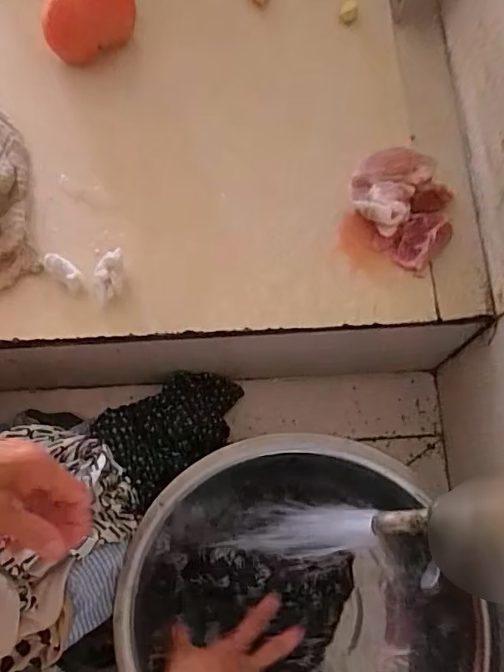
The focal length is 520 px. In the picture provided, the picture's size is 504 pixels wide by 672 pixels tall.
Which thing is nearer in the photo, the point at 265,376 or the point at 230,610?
the point at 230,610

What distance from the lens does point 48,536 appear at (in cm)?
32.8

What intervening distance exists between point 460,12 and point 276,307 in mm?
373

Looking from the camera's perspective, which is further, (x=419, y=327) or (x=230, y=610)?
(x=419, y=327)

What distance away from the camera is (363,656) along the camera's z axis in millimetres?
502

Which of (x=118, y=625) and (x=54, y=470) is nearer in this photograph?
(x=54, y=470)

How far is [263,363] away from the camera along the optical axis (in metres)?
0.584

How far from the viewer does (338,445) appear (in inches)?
19.82

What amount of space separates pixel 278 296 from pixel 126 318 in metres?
0.148

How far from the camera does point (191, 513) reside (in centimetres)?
49.7

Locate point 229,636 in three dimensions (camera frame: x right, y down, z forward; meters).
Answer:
(-0.020, 0.294, 0.460)

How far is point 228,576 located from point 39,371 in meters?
0.303

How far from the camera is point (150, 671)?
42.9cm

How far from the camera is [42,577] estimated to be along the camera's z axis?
408 mm

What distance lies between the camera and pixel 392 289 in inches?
21.09

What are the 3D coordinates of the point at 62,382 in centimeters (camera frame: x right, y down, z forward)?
(-22.2, 5.5, 58.6)

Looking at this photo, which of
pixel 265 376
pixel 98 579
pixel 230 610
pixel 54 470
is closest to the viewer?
pixel 54 470

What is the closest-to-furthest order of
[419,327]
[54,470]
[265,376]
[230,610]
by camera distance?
1. [54,470]
2. [230,610]
3. [419,327]
4. [265,376]

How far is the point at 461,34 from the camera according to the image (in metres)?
0.649

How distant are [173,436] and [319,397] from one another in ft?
0.609

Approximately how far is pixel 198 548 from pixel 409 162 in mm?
420

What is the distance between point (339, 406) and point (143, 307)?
26.0cm

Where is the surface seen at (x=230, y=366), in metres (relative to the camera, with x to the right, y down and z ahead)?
(-0.025, 0.037, 0.587)
